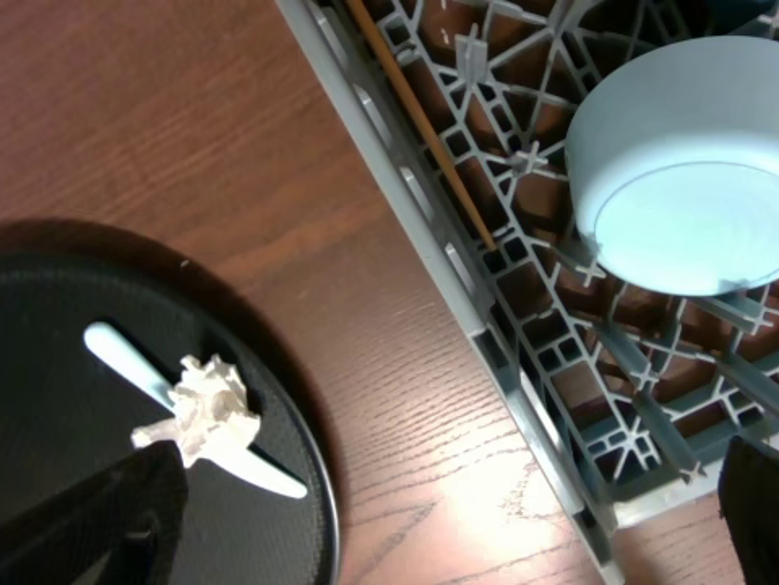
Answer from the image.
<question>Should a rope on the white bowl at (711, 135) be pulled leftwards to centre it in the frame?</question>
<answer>yes</answer>
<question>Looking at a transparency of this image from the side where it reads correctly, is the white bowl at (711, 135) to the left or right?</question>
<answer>right</answer>
